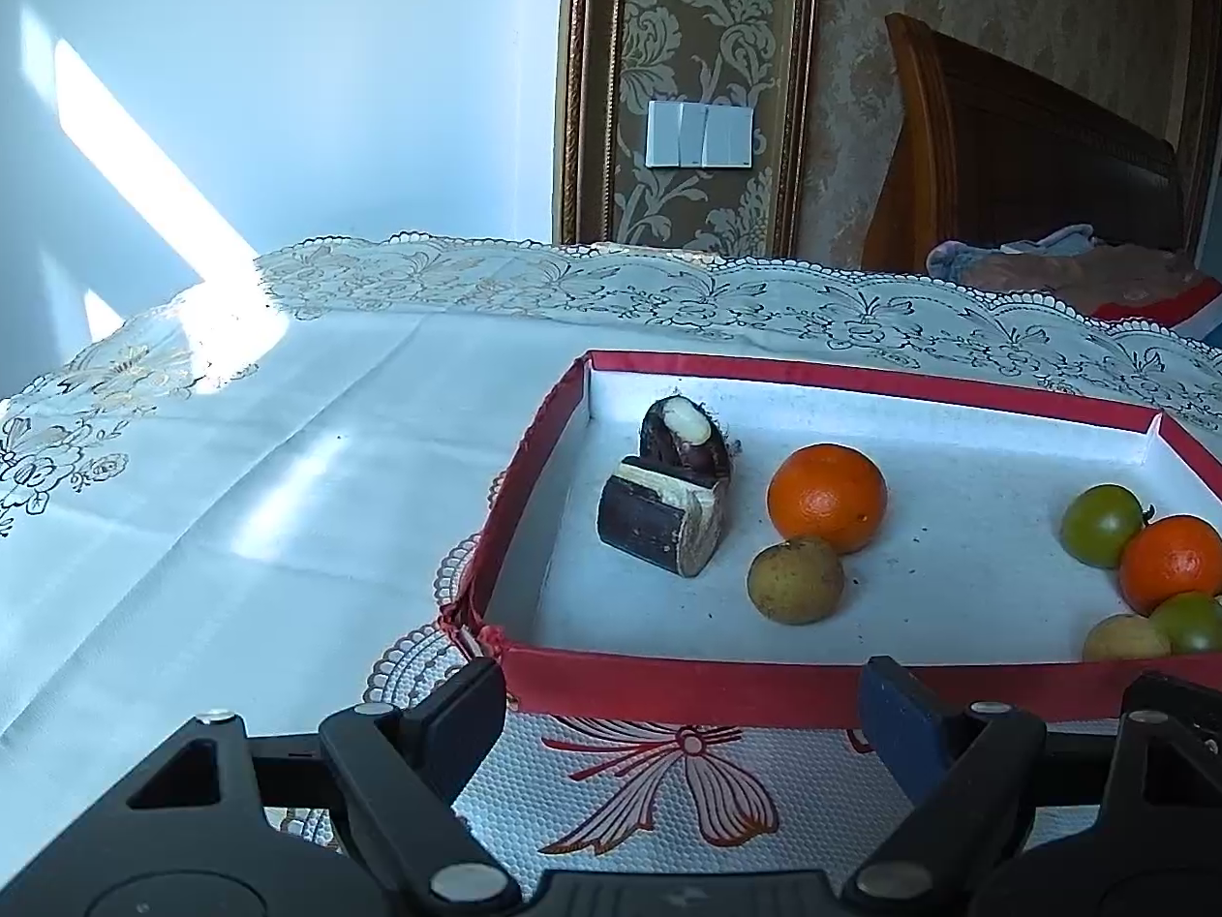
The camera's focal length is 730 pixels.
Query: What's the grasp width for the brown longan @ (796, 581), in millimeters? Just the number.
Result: 32
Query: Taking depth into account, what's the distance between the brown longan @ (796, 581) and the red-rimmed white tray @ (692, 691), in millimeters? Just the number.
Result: 60
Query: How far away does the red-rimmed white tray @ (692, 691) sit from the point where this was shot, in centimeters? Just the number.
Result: 17.6
